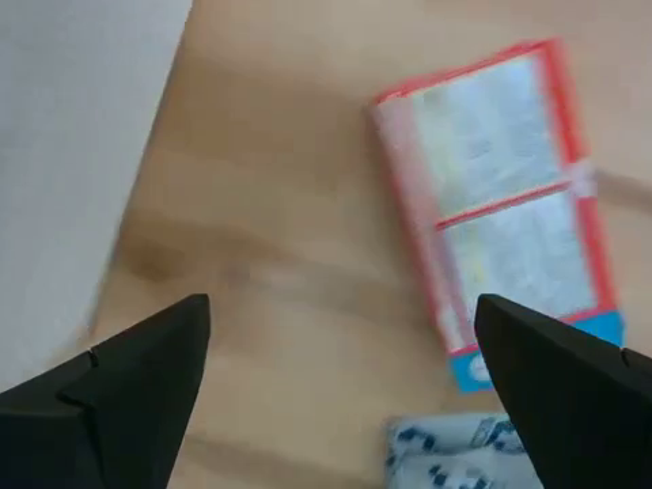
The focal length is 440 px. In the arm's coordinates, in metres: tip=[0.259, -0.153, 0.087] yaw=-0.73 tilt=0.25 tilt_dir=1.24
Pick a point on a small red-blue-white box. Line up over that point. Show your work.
Small red-blue-white box: pixel (499, 204)
Where the gripper would land: (356, 257)
Gap right in the image: about 0.059 m
Gap up in the image: about 0.026 m
Image right, in the arm's axes = (cos(yaw), sin(yaw)) = (cos(-0.73), sin(-0.73)) = (0.745, -0.667)
Image up, in the arm's axes = (-sin(yaw), cos(yaw)) = (0.667, 0.745)
Move = gap right * image right + gap up * image up = 0.059 * (0.745, -0.667) + 0.026 * (0.667, 0.745) = (0.061, -0.020) m
Target = tip + move = (0.259, -0.153) + (0.061, -0.020) = (0.320, -0.173) m
Distance to move = sqrt(0.061^2 + (-0.020)^2) = 0.064 m
Lined up to begin with (within 0.02 m)? 0.064 >= 0.02, so no
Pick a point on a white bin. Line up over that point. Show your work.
White bin: pixel (3, 177)
Where the gripper would land: (356, 257)
Gap right in the image: about -0.166 m
Gap up in the image: about 0.038 m
Image right, in the arm's axes = (cos(yaw), sin(yaw)) = (cos(-0.73), sin(-0.73)) = (0.745, -0.667)
Image up, in the arm's axes = (-sin(yaw), cos(yaw)) = (0.667, 0.745)
Move = gap right * image right + gap up * image up = -0.166 * (0.745, -0.667) + 0.038 * (0.667, 0.745) = (-0.098, 0.139) m
Target = tip + move = (0.259, -0.153) + (-0.098, 0.139) = (0.161, -0.014) m
Distance to move = sqrt((-0.098)^2 + 0.139^2) = 0.170 m
Lined up to begin with (within 0.02 m)? 0.170 >= 0.02, so no
